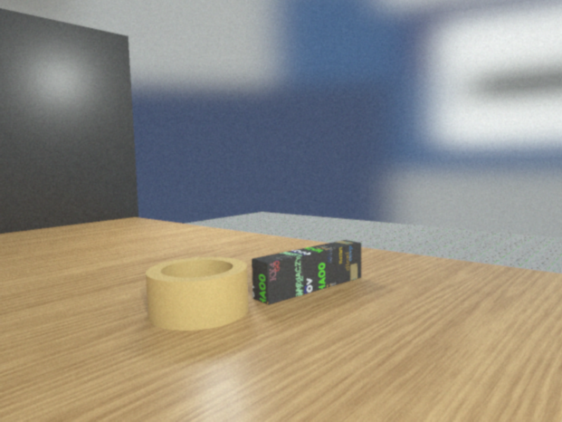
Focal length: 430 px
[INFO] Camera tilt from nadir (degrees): 83°
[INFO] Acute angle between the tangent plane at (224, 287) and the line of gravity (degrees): 0°
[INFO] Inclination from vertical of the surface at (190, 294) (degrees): 0°
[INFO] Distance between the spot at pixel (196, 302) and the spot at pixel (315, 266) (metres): 0.166 m
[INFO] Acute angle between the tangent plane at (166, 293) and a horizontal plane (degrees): 90°
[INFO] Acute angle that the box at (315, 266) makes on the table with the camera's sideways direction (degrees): 39°
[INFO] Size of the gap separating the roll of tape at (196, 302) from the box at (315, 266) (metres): 0.013 m
